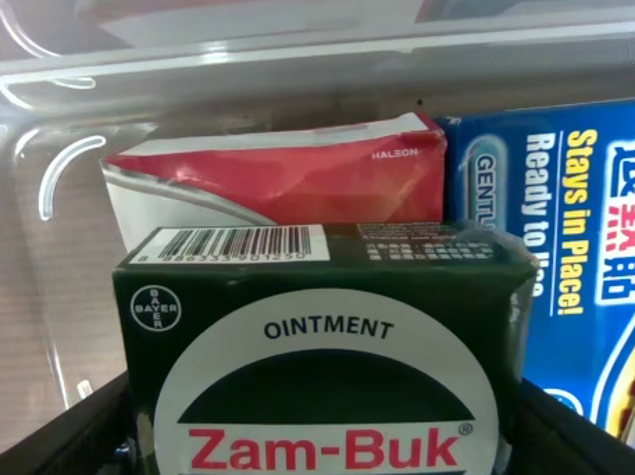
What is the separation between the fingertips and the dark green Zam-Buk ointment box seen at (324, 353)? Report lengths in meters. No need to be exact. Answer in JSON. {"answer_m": 0.03}
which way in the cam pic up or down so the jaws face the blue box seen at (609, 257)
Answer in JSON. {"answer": "up"}
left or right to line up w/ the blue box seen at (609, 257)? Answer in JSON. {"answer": "right"}
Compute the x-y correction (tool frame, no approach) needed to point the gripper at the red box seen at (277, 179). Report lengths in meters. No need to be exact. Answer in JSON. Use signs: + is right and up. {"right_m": 0.00, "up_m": 0.04}
